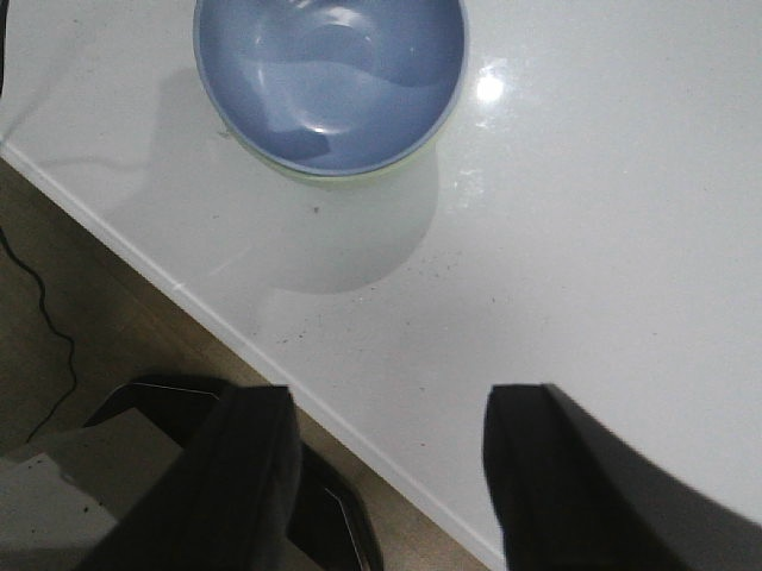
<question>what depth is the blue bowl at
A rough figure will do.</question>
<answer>36 centimetres.</answer>
